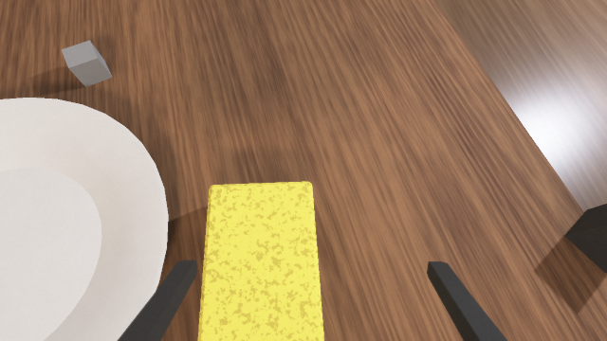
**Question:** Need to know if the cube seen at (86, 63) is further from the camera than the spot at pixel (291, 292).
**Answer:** Yes.

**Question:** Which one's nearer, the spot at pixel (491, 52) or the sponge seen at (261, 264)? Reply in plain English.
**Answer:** The sponge seen at (261, 264).

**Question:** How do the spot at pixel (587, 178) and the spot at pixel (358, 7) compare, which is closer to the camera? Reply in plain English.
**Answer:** The spot at pixel (587, 178) is closest.

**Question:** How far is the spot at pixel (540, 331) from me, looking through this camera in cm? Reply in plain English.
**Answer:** Looks like 16.5 centimeters.

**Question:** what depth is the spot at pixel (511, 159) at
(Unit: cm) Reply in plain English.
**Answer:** About 21.0 centimeters.

